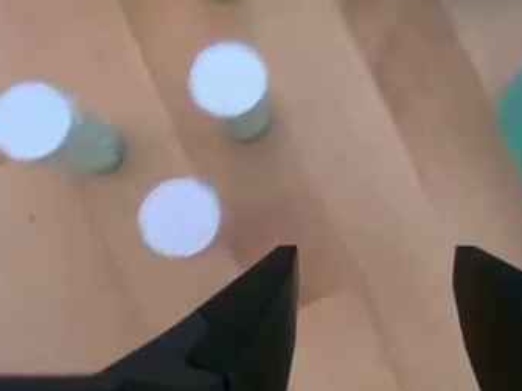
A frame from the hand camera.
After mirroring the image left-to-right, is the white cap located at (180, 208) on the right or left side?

right

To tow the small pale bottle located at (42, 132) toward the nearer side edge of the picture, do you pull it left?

yes

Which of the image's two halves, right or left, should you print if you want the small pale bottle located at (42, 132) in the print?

left

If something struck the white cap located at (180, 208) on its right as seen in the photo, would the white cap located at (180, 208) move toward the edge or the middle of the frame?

the edge

